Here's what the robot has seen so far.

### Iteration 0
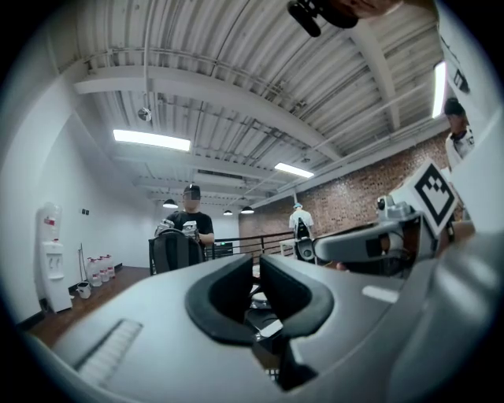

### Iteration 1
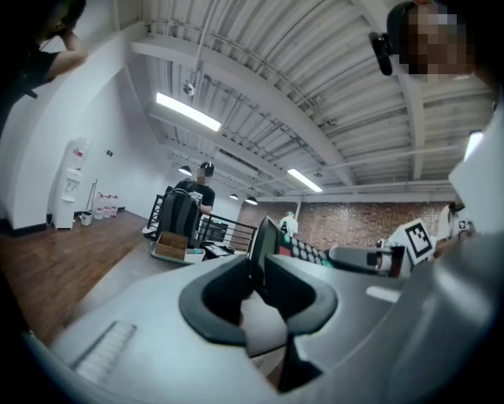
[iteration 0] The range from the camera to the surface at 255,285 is 0.59 m.
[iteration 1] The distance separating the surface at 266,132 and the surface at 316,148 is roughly 1.13 m.
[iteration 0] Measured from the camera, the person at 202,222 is 1.07 m away.
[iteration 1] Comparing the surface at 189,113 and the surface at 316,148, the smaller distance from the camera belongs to the surface at 189,113.
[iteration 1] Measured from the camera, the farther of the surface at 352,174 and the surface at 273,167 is the surface at 273,167.
